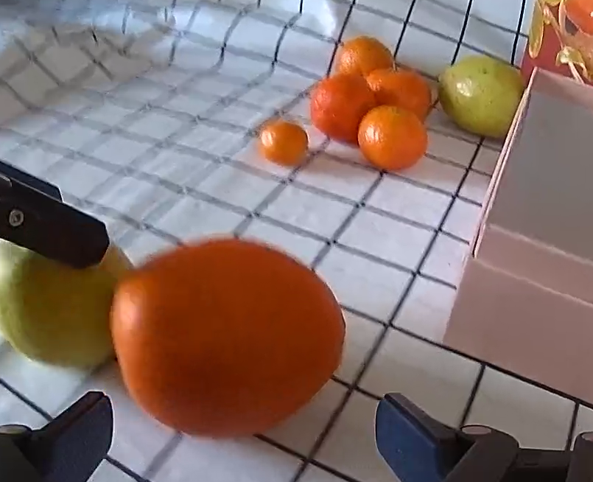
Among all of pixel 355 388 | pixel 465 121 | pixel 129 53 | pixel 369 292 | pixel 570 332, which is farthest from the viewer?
pixel 129 53

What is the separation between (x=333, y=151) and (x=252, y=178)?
0.062 meters

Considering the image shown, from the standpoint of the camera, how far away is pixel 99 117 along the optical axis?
15.88 inches

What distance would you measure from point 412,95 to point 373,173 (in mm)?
73

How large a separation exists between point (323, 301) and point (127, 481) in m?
0.099

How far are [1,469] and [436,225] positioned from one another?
272 mm

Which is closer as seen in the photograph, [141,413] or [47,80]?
[141,413]

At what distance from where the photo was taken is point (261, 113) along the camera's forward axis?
0.406m

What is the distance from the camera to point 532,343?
213mm

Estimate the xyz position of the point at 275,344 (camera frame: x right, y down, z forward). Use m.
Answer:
(-0.006, 0.031, 0.162)

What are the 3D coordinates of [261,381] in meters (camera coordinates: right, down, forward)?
(-0.010, 0.042, 0.162)

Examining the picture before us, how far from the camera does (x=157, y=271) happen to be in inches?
6.42

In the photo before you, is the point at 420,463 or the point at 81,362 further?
the point at 81,362

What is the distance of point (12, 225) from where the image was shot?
14.6 centimetres

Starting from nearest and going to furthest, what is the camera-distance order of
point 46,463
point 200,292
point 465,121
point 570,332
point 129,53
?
point 46,463 → point 200,292 → point 570,332 → point 465,121 → point 129,53

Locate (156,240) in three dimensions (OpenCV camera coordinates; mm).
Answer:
(-75, -1, 290)

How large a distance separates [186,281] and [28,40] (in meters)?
0.401

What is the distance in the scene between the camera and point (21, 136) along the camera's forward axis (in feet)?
1.255

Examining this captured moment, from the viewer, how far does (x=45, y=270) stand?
0.182 metres

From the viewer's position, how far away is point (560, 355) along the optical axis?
208 millimetres

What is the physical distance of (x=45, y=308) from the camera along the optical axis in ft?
0.607

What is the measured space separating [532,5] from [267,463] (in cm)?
42.7
